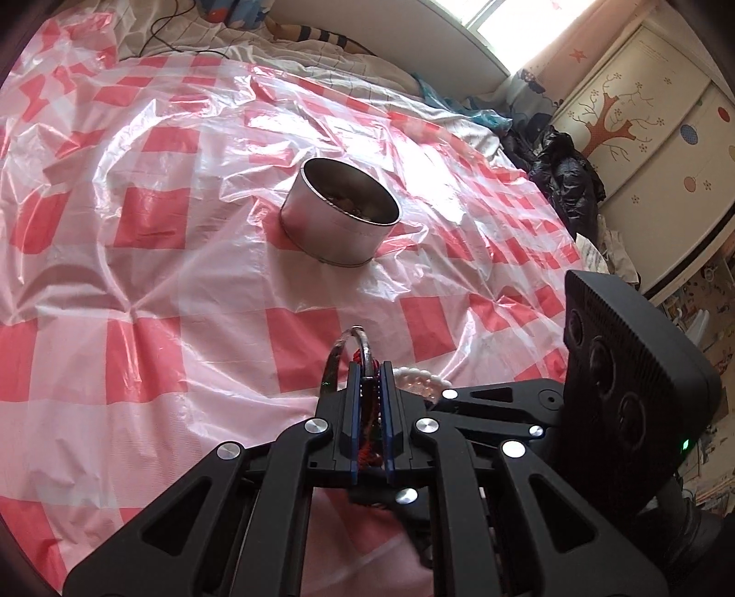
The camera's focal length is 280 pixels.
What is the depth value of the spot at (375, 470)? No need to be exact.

0.10 metres.

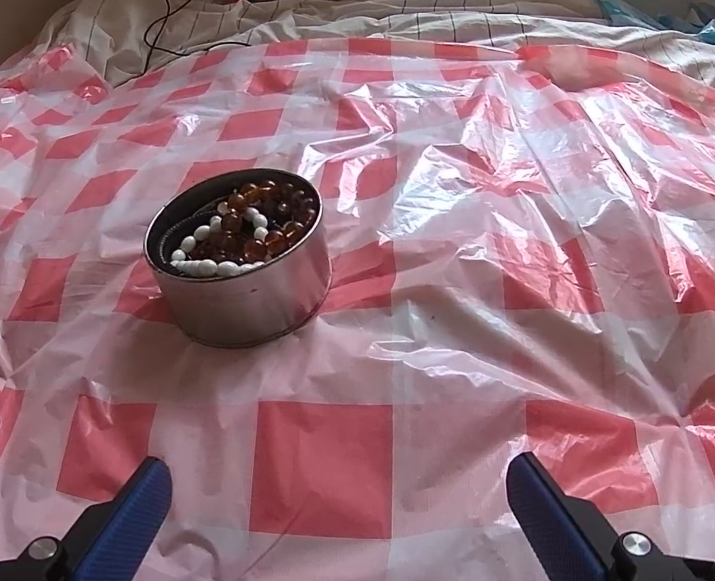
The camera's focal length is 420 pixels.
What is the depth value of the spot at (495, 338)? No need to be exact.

0.19 metres.

